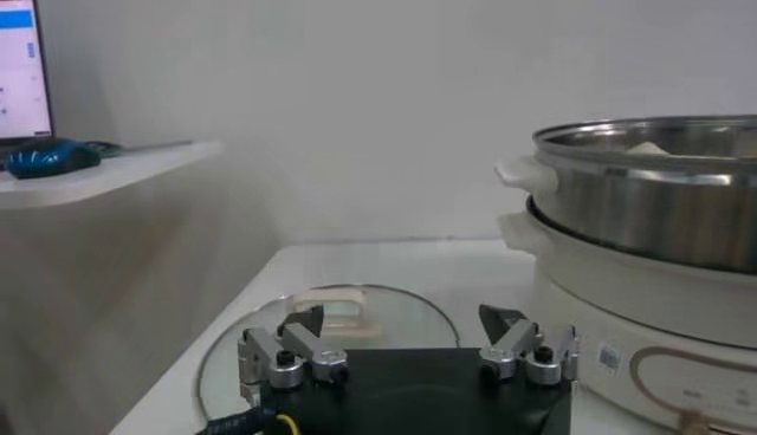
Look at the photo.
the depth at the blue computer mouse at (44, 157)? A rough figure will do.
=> 39 centimetres
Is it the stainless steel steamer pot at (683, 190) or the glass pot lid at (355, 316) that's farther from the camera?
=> the glass pot lid
